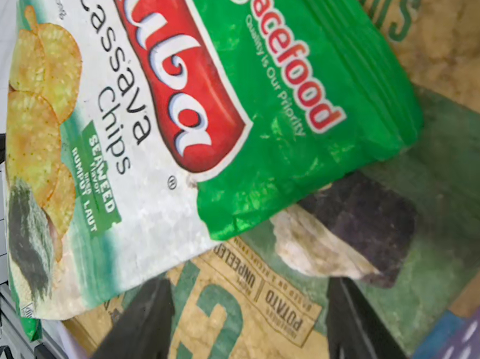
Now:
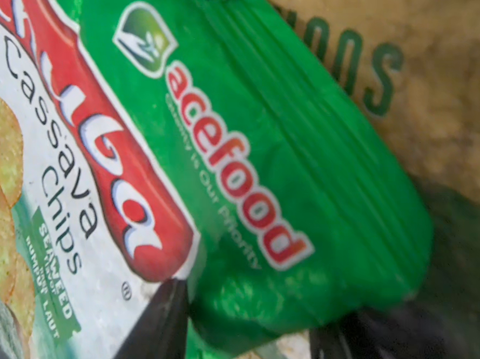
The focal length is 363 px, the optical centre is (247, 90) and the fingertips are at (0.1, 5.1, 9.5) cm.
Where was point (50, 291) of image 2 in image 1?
[93, 191]
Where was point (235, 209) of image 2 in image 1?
[292, 93]
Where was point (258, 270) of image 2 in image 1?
[302, 136]
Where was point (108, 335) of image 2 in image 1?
[148, 221]
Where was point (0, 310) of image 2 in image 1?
[36, 213]
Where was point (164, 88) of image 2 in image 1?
[247, 11]
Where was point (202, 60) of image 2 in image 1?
out of view
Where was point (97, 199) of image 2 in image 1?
[153, 112]
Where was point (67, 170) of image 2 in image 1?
[125, 89]
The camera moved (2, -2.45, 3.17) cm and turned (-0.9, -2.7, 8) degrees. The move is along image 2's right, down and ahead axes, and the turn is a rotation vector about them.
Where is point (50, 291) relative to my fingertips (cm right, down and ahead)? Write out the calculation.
Same point in image 1: (93, 191)
Lens distortion: small
With the camera's turn undone = (93, 191) rotated by (0.9, 2.7, -8) degrees = (128, 202)
Parallax in y = 202 - 291 = -89 px
Pixels from centre = 202 - 90 = 112 px
Depth = (focal length × move down - pixels from centre × move ahead) / parallax = (363 × (-2.45) - 112 × 3.17) / (-89) = (-889.35 - 355.04) / (-89) = -1244.39 / (-89) = 14.0 cm
Right of the camera ≈ -7.7 cm
Down from the camera ≈ 7.3 cm
From the fingertips = (right, down, depth) - fingertips = (-7.7, 7.3, 14.0) - (0.1, 5.1, 9.5) = (-7.8, 2.2, 4.5) cm
Between the fingers? no
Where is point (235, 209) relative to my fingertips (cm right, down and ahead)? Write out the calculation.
Same point in image 1: (292, 93)
Lens distortion: small
With the camera's turn undone = (292, 93) rotated by (0.9, 2.7, -8) degrees = (309, 80)
Parallax in y = 80 - 209 = -129 px
Pixels from centre = 80 - 90 = -10 px
Depth = (focal length × move down - pixels from centre × move ahead) / parallax = (363 × (-2.45) - (-10) × 3.17) / (-129) = (-889.35 - (-31.7)) / (-129) = -857.65 / (-129) = 6.6 cm
Right of the camera ≈ -0.2 cm
Down from the camera ≈ 2.0 cm
From the fingertips = (right, down, depth) - fingertips = (-0.2, 2.0, 6.6) - (0.1, 5.1, 9.5) = (-0.3, -3.1, -2.9) cm
Between the fingers? no
